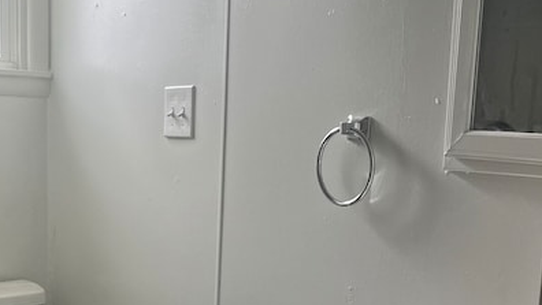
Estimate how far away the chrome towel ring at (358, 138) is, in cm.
172.3
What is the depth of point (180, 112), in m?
2.299
